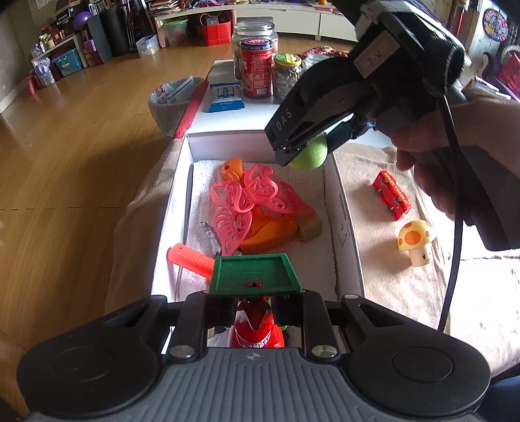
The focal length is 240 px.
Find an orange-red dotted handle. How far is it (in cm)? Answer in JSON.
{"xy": [191, 259], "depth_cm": 25.8}
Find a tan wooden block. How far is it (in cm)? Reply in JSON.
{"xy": [308, 227], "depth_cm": 29.5}
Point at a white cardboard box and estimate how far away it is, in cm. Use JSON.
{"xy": [344, 207], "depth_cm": 25.6}
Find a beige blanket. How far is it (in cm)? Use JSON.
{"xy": [390, 279], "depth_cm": 32.3}
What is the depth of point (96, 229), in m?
0.737
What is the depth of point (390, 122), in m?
0.125
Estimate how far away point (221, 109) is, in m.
0.547
